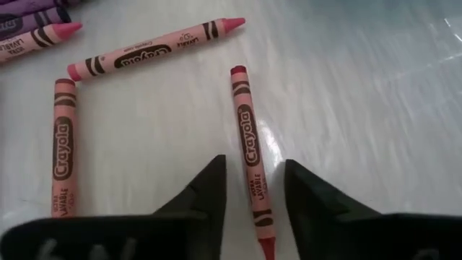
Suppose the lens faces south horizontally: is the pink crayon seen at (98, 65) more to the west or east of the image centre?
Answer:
east
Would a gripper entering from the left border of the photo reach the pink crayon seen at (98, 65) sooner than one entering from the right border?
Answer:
yes
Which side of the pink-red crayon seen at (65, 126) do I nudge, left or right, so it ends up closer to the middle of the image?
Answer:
left
